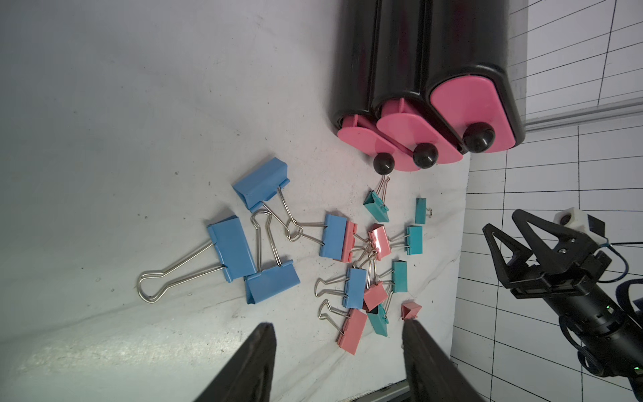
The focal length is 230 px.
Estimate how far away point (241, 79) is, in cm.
21.1
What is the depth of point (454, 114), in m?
0.228
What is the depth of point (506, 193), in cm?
73.5
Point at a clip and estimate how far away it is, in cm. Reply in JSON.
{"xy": [258, 186], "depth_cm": 21.0}
